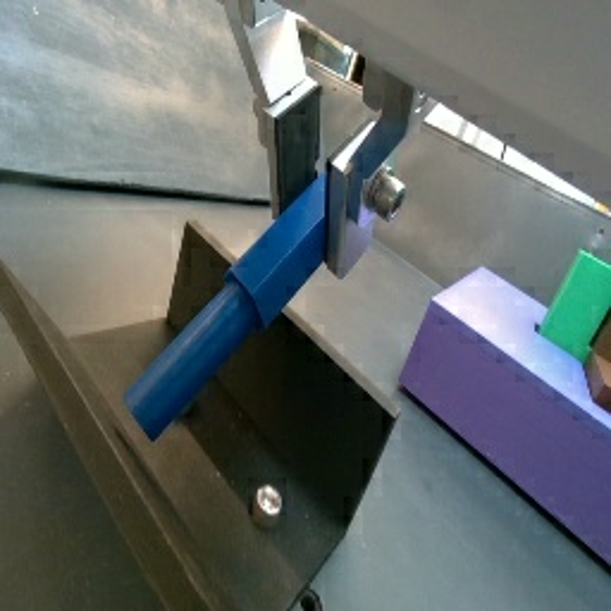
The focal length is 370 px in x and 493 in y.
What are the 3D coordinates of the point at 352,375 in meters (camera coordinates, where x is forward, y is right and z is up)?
(0.137, 0.020, -0.020)

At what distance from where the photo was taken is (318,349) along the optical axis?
0.14 meters

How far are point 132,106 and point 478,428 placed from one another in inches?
13.27

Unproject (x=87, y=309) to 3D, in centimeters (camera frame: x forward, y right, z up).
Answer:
(18.7, -10.7, -0.2)

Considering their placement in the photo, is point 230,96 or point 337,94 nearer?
point 230,96

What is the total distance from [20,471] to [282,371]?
0.301 feet

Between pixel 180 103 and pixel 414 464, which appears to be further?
pixel 180 103

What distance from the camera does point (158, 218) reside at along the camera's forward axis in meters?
0.30

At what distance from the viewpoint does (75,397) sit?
0.314 feet

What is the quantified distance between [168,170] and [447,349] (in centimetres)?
27.0

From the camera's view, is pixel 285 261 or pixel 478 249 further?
pixel 478 249

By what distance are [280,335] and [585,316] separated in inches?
9.98

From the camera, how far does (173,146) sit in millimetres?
358

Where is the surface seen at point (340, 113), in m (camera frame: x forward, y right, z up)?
(0.605, 0.067, 0.235)

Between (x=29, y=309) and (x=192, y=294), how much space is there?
0.08 metres

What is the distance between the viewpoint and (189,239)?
18.1cm

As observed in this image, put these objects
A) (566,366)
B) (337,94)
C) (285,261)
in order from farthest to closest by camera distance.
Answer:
(337,94), (566,366), (285,261)

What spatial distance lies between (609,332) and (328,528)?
24.6 centimetres

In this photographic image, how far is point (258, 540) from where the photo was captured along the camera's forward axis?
0.408ft

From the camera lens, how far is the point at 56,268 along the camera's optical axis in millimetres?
201

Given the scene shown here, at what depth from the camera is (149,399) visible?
118mm

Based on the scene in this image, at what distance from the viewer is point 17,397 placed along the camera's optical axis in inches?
5.33

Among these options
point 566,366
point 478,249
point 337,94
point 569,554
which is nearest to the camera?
point 569,554
